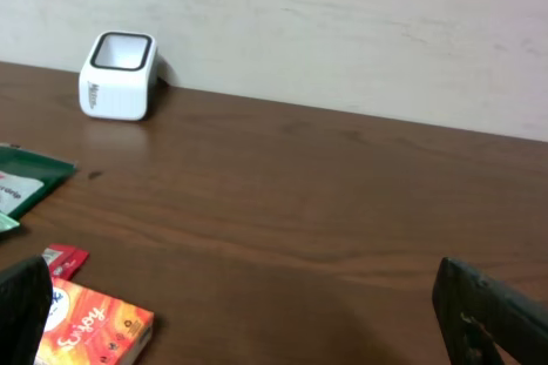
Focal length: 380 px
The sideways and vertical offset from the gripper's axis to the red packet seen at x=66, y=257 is 136 mm left and 127 mm down.
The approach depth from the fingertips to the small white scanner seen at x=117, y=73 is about 407 mm.
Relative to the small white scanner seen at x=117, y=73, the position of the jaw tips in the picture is lower.
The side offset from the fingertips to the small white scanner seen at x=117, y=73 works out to 155 mm left.
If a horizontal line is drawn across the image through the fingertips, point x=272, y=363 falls below it.
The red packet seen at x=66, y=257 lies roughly 247 mm from the fingertips.
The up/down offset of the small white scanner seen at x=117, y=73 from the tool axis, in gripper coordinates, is 38 mm down.
